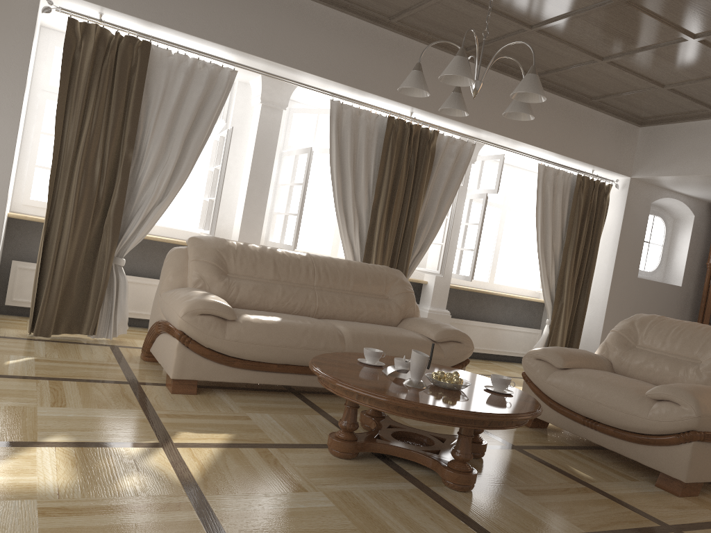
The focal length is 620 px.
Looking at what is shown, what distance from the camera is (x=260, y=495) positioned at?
7.56ft

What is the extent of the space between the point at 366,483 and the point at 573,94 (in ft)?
15.8

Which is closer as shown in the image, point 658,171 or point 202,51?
point 202,51

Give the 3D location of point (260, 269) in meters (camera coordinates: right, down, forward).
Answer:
(-0.66, 0.02, 4.25)

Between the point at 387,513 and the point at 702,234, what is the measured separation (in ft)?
21.7

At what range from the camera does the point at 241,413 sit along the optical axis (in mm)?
3316

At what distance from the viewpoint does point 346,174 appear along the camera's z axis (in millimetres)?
5346

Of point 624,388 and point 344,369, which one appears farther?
point 624,388

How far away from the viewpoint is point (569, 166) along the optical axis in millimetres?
6437

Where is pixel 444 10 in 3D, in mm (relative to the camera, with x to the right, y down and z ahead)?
(675, -1956, 4693)

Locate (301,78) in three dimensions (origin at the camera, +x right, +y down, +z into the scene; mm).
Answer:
(-443, -1551, 5065)

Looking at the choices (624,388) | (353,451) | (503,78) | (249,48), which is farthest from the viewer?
(503,78)

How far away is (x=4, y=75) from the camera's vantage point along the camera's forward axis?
394 cm

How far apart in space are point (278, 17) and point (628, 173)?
4.18 meters

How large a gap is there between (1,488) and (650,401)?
3148 mm

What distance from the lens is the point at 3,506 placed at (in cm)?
189

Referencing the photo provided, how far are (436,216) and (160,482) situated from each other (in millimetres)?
4089

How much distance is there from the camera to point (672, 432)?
3263 mm

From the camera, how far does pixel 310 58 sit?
192 inches

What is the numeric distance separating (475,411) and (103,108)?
11.0 ft

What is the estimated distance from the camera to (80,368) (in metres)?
3.65

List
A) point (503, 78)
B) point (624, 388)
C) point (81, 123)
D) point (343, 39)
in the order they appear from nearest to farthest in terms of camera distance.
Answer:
point (624, 388), point (81, 123), point (343, 39), point (503, 78)

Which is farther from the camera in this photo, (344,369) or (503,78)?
(503,78)
